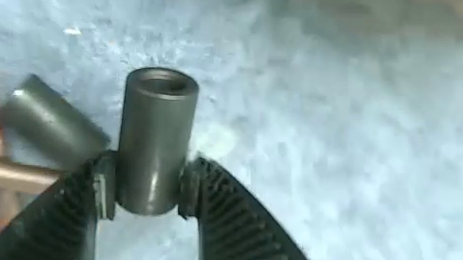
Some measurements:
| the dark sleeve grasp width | 0.7 inches |
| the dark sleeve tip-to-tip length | 1.5 inches |
